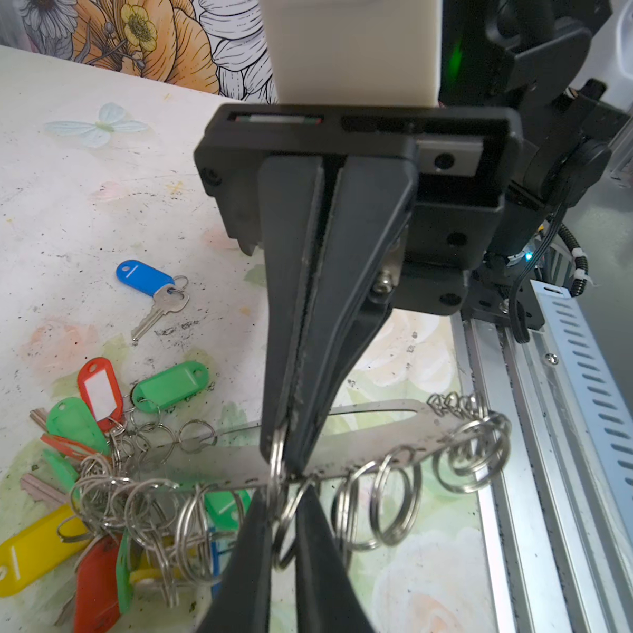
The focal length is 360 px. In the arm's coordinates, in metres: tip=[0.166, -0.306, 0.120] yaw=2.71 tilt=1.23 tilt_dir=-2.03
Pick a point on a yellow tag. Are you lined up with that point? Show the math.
Yellow tag: at (32, 552)
Spot straight below the gripper: (259, 584)
Error right in the image: about -0.104 m
Error up in the image: about 0.008 m
Image right, in the arm's axes = (cos(yaw), sin(yaw)) = (cos(2.71), sin(2.71)) = (-0.908, 0.418)
Image up, in the arm's axes = (-sin(yaw), cos(yaw)) = (-0.418, -0.908)
Move = error right * image right + error up * image up = -0.104 * (-0.908, 0.418) + 0.008 * (-0.418, -0.908) = (0.091, -0.051) m
Target = tip + move = (0.166, -0.306) + (0.091, -0.051) = (0.257, -0.357) m
Distance to move = sqrt(0.091^2 + (-0.051)^2) = 0.104 m
Lined up (within 0.02 m)? 0.104 >= 0.02, so no
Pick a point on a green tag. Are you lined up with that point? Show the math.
Green tag: at (180, 381)
Spot straight below the gripper: (259, 584)
Error right in the image: about -0.056 m
Error up in the image: about 0.097 m
Image right, in the arm's axes = (cos(yaw), sin(yaw)) = (cos(2.71), sin(2.71)) = (-0.908, 0.418)
Image up, in the arm's axes = (-sin(yaw), cos(yaw)) = (-0.418, -0.908)
Move = error right * image right + error up * image up = -0.056 * (-0.908, 0.418) + 0.097 * (-0.418, -0.908) = (0.010, -0.111) m
Target = tip + move = (0.166, -0.306) + (0.010, -0.111) = (0.176, -0.417) m
Distance to move = sqrt(0.010^2 + (-0.111)^2) = 0.111 m
Lined up (within 0.02 m)? 0.111 >= 0.02, so no
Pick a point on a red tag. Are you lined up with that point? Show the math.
Red tag: at (96, 379)
Spot straight below the gripper: (259, 584)
Error right in the image: about -0.106 m
Error up in the image: about 0.094 m
Image right, in the arm's axes = (cos(yaw), sin(yaw)) = (cos(2.71), sin(2.71)) = (-0.908, 0.418)
Image up, in the arm's axes = (-sin(yaw), cos(yaw)) = (-0.418, -0.908)
Move = error right * image right + error up * image up = -0.106 * (-0.908, 0.418) + 0.094 * (-0.418, -0.908) = (0.057, -0.130) m
Target = tip + move = (0.166, -0.306) + (0.057, -0.130) = (0.223, -0.436) m
Distance to move = sqrt(0.057^2 + (-0.130)^2) = 0.142 m
Lined up (within 0.02 m)? 0.142 >= 0.02, so no
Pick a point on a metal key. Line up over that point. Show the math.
Metal key: at (170, 297)
Spot straight below the gripper: (259, 584)
Error right in the image: about -0.078 m
Error up in the image: about 0.169 m
Image right, in the arm's axes = (cos(yaw), sin(yaw)) = (cos(2.71), sin(2.71)) = (-0.908, 0.418)
Image up, in the arm's axes = (-sin(yaw), cos(yaw)) = (-0.418, -0.908)
Move = error right * image right + error up * image up = -0.078 * (-0.908, 0.418) + 0.169 * (-0.418, -0.908) = (0.000, -0.186) m
Target = tip + move = (0.166, -0.306) + (0.000, -0.186) = (0.166, -0.492) m
Distance to move = sqrt(0.000^2 + (-0.186)^2) = 0.186 m
Lined up already (within 0.02 m)? 0.186 >= 0.02, so no
